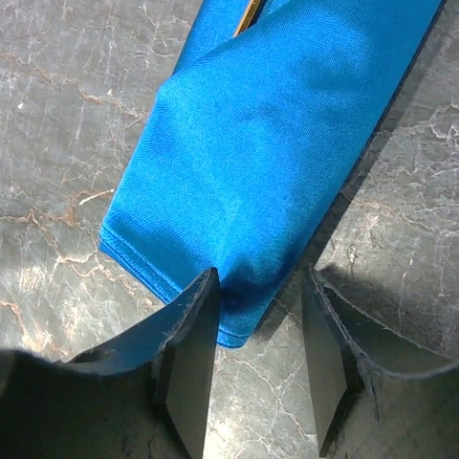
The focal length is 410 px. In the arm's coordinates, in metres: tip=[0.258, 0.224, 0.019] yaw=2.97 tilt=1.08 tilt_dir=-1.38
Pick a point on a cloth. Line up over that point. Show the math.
Cloth: pixel (273, 96)
Where the gripper would land: (260, 277)
Error right in the image ~ 0.013 m
Error up in the image ~ 0.060 m
Image right, in the arm's axes = (cos(yaw), sin(yaw)) = (cos(2.97), sin(2.97)) = (-0.985, 0.171)
Image up, in the arm's axes = (-sin(yaw), cos(yaw)) = (-0.171, -0.985)
Move = error right * image right + error up * image up = 0.013 * (-0.985, 0.171) + 0.060 * (-0.171, -0.985) = (-0.023, -0.057) m
New position = tip + move = (0.258, 0.224) + (-0.023, -0.057) = (0.235, 0.167) m
Distance to move = sqrt((-0.023)**2 + (-0.057)**2) = 0.061 m
Lined up to begin with (within 0.02 m)? 0.061 >= 0.02, so no
